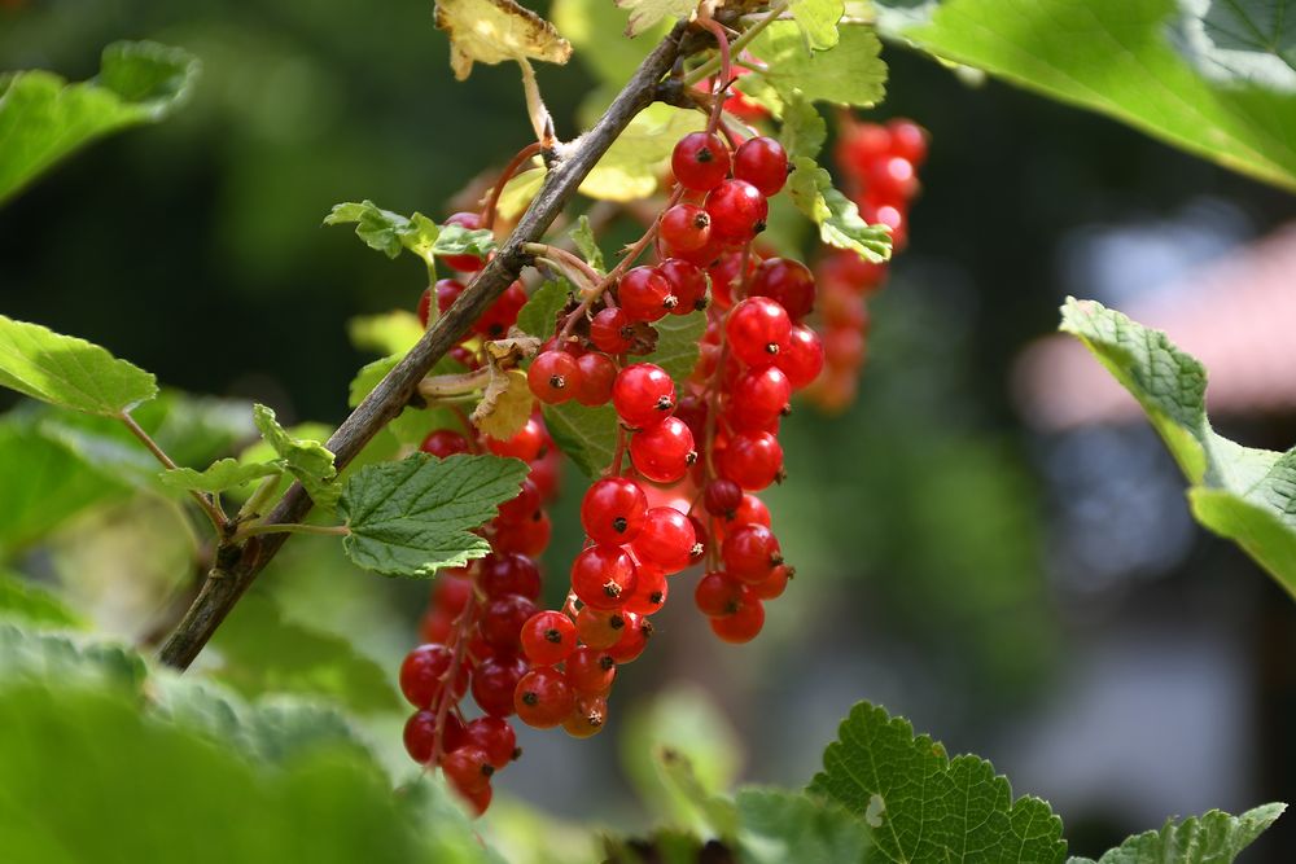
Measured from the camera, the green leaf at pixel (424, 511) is 260 millimetres away.
